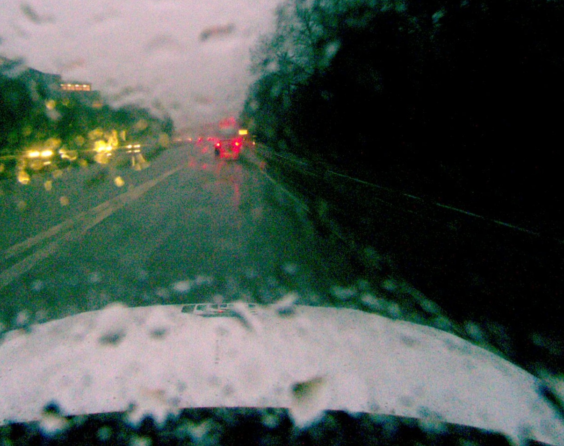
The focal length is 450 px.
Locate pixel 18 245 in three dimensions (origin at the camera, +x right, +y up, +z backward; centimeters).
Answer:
(-373, -34, -612)

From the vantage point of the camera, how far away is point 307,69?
44.4m

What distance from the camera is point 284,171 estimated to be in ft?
60.2

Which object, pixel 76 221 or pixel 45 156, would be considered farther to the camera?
pixel 45 156

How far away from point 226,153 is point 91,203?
18028 mm

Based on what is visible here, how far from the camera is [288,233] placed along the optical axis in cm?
737

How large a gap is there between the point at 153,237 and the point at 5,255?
2.10 m

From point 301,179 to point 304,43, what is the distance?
1270 inches

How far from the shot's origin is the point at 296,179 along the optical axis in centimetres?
1539

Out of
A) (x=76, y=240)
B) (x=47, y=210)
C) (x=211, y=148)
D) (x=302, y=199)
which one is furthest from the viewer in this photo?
(x=211, y=148)

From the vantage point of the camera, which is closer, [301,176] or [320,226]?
[320,226]

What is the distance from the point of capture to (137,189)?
12652 millimetres

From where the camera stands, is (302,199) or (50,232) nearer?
(50,232)

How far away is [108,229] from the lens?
750cm

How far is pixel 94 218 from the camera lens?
831cm

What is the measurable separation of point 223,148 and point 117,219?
19081mm

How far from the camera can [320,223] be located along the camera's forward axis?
8.16 meters

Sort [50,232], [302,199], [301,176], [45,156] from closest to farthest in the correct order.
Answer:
[50,232], [302,199], [301,176], [45,156]

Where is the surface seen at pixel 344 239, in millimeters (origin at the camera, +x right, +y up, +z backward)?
(878, -200, -7135)

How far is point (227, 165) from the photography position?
27.0 m

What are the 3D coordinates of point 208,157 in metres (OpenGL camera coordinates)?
(-4.50, 3.87, -26.84)

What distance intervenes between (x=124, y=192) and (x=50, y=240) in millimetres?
5366

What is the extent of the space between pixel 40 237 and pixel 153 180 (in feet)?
28.8
